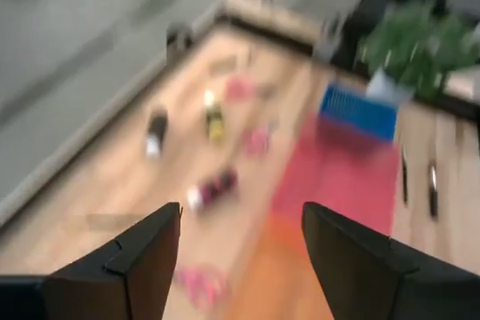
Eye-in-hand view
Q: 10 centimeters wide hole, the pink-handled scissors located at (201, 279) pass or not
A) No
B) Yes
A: B)
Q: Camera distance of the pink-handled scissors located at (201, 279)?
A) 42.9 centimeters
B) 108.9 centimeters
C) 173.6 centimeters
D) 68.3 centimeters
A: A)
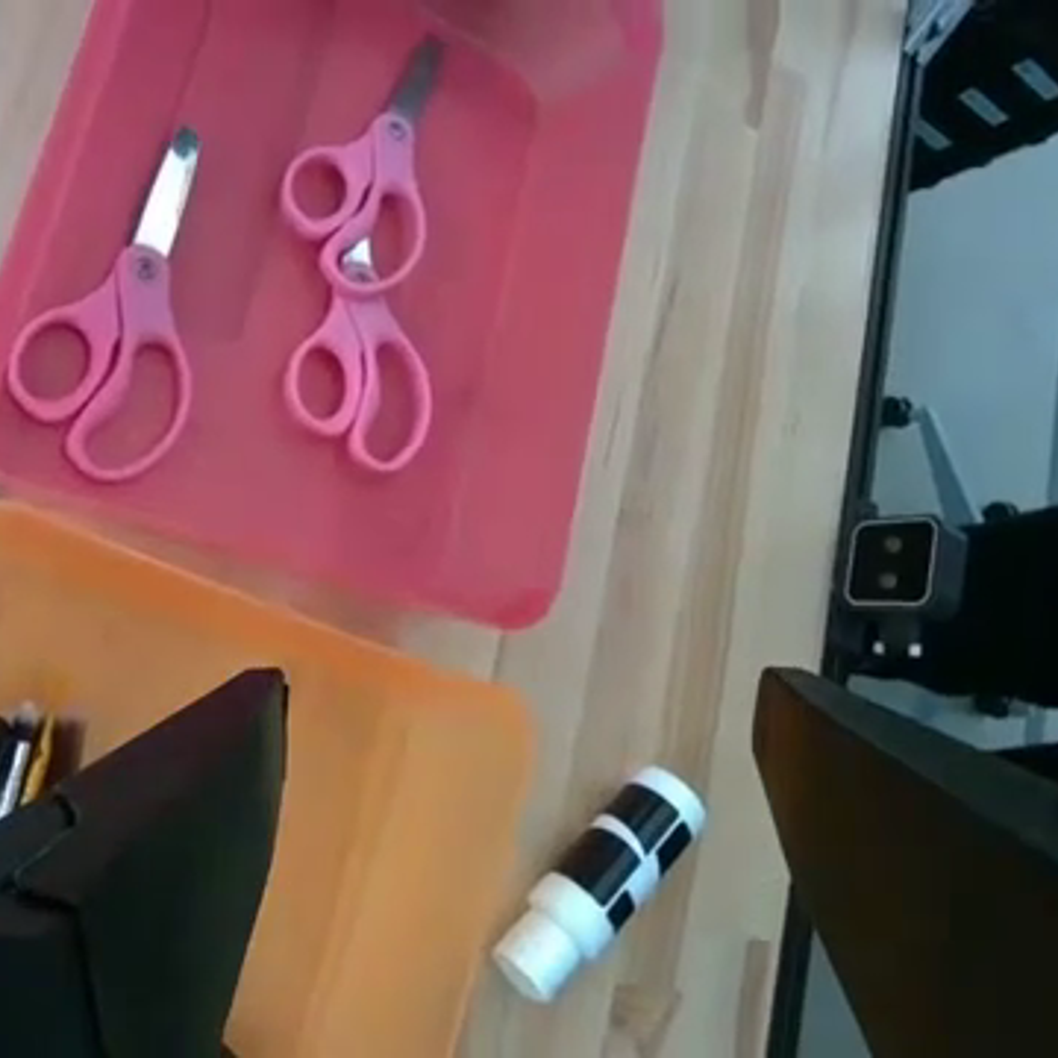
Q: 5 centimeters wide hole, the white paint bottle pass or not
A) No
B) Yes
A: B)
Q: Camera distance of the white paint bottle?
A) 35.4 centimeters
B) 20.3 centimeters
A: A)
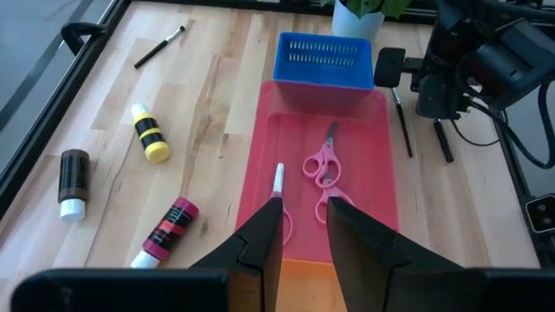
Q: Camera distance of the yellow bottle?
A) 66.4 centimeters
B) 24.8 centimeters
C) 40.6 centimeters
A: C)
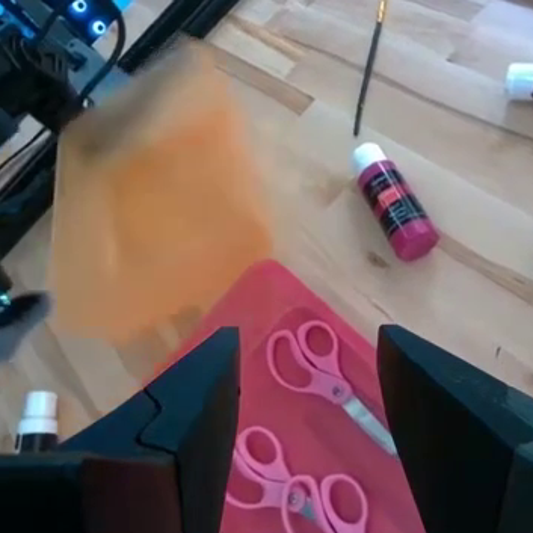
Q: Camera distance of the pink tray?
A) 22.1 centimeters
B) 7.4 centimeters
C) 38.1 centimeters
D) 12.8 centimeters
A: C)
